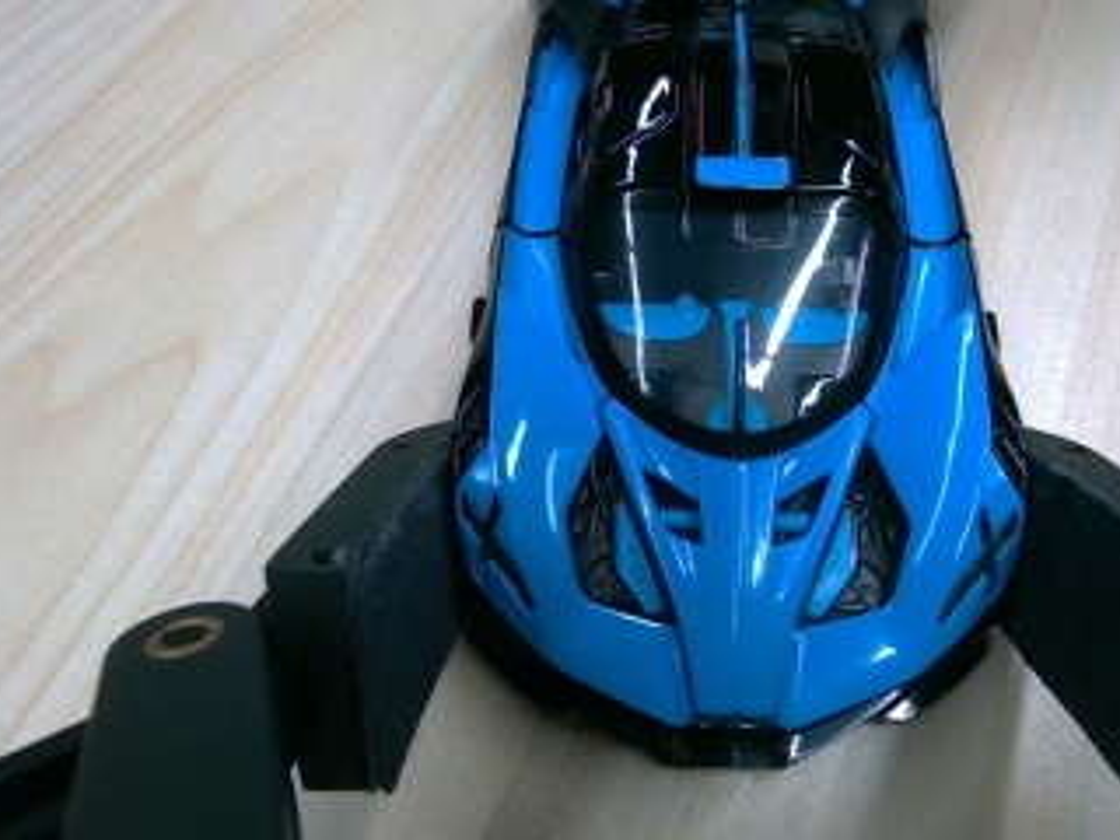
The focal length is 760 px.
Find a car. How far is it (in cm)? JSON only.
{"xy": [736, 456], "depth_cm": 7.9}
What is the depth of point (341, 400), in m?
0.12
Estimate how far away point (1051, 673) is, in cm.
7.8
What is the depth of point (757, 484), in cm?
7.8
